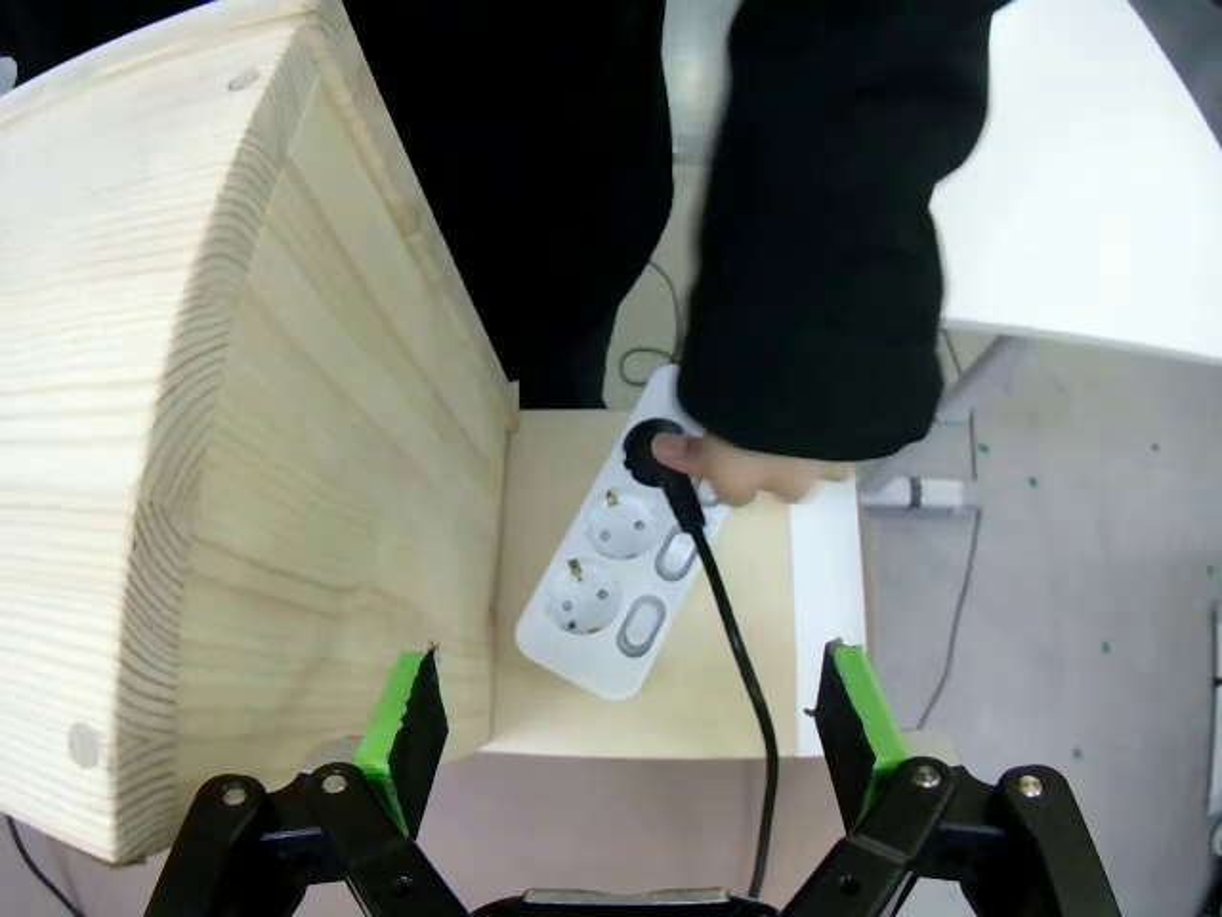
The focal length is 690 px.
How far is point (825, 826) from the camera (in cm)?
37.4
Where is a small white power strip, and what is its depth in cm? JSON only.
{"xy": [615, 566], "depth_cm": 34.0}
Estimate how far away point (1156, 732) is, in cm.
111.6
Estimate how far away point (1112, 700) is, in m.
1.150
